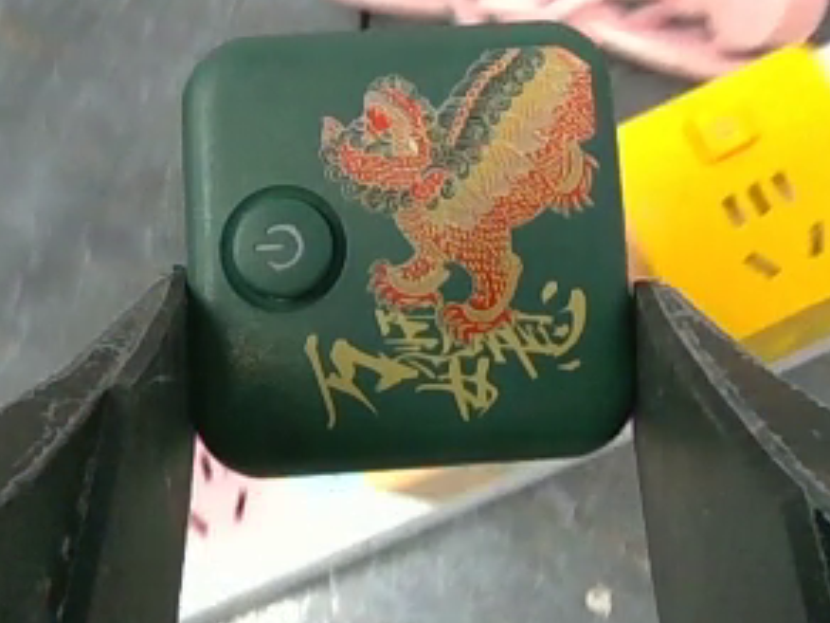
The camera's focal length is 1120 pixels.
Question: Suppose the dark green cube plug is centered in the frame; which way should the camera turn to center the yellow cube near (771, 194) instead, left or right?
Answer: Right.

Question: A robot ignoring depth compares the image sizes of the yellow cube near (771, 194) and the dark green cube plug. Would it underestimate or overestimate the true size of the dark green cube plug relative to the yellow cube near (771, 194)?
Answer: Overestimate.

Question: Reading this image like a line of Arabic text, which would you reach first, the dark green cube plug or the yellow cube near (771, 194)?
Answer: The yellow cube.

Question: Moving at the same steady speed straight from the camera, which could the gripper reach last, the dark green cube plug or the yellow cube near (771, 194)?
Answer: The yellow cube.

